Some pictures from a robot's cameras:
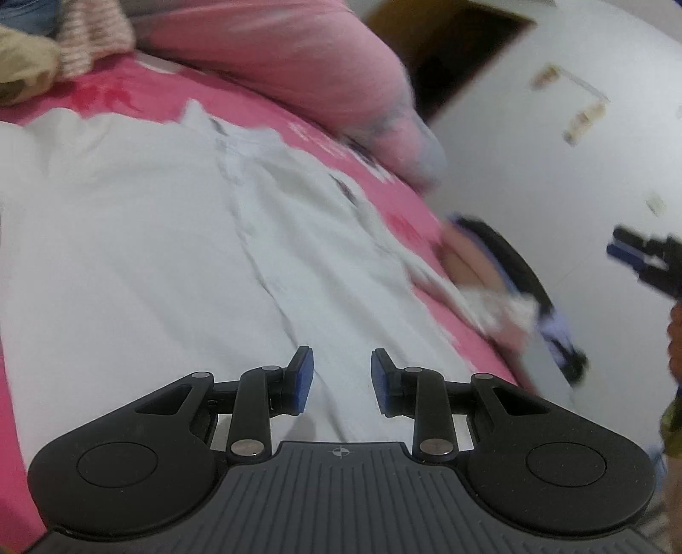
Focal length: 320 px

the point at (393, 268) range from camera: 38.3 centimetres.
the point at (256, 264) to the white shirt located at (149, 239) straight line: 8.8 centimetres.
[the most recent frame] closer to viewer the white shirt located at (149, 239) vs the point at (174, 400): The point at (174, 400).
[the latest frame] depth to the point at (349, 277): 32.4 centimetres.
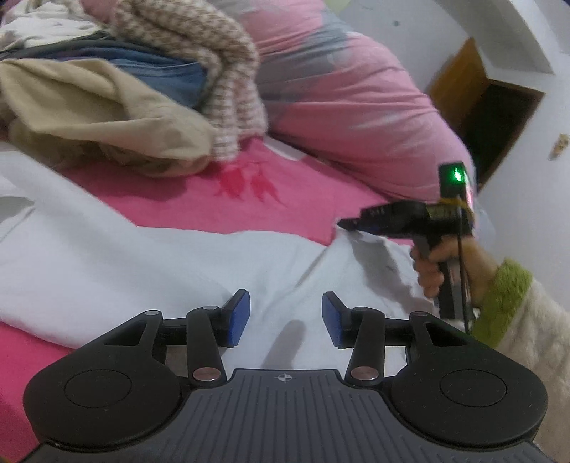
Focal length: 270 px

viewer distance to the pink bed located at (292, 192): 37.4 centimetres.
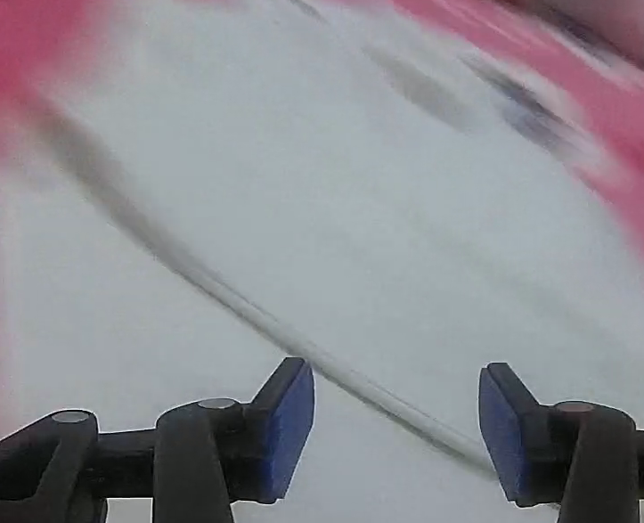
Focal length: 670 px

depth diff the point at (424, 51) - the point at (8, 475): 42.1 centimetres.
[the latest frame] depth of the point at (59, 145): 27.6 centimetres.
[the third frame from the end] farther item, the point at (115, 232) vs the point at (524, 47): The point at (524, 47).
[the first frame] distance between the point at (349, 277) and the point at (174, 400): 25.4 centimetres.
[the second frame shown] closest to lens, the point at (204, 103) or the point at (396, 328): The point at (396, 328).
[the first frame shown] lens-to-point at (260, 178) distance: 33.9 centimetres.
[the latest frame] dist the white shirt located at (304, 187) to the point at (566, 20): 73.7 centimetres.
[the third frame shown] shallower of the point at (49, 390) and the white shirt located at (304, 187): The point at (49, 390).
